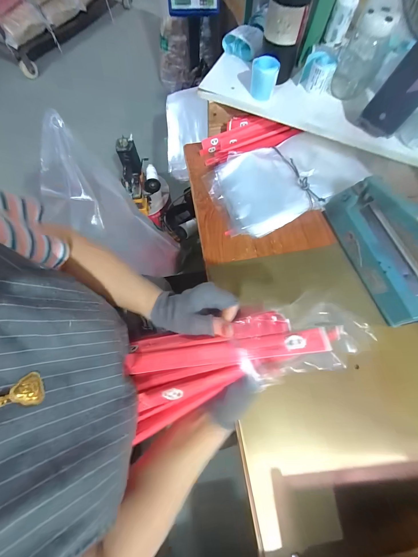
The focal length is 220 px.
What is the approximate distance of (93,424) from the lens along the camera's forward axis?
0.660 feet

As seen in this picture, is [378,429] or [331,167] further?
[331,167]

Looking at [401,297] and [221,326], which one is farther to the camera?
[401,297]

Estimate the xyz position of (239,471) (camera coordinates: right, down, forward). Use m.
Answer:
(0.106, 0.674, 0.765)

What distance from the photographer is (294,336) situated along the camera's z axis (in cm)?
24.2

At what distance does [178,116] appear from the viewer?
939 millimetres

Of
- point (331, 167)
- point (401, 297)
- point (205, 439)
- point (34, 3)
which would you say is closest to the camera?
point (205, 439)

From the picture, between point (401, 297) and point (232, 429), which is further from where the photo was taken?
point (401, 297)

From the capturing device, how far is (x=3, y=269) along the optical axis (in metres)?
0.170

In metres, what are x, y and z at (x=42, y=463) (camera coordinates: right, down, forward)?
(-0.120, 0.134, 0.159)

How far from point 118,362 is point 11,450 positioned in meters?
0.100

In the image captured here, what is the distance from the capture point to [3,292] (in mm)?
166

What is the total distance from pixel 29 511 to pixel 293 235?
58.2cm

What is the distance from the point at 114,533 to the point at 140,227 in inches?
28.24

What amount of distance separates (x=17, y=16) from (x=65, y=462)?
233.5cm

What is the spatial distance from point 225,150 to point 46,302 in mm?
566

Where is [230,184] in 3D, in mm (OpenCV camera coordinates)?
(53, -230, 538)

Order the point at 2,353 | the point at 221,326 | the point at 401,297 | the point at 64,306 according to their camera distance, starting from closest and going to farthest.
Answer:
the point at 2,353
the point at 64,306
the point at 221,326
the point at 401,297

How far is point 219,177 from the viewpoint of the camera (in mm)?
546

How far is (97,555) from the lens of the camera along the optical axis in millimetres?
226

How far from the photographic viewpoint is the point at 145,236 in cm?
80.2

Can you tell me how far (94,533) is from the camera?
18.1 centimetres

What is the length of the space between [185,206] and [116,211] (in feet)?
1.119
